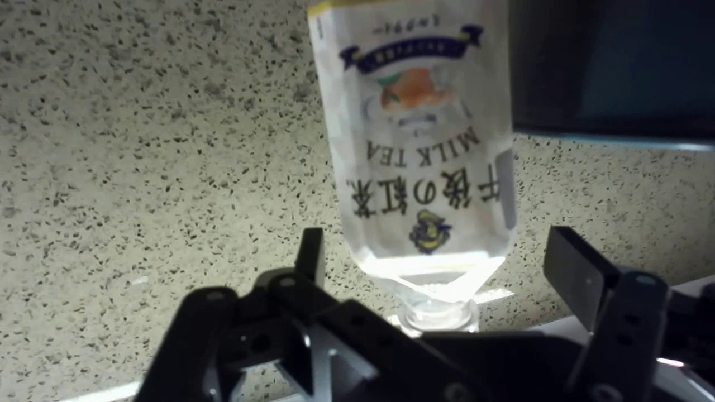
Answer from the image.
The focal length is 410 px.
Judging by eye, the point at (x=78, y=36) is 21.5 centimetres from the camera.
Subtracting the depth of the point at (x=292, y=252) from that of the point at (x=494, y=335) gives -17.1 centimetres.
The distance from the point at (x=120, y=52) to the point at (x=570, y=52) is 21.9 centimetres.
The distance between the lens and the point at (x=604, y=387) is 7.1 centimetres.
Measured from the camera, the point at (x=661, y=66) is 9.5 centimetres away.
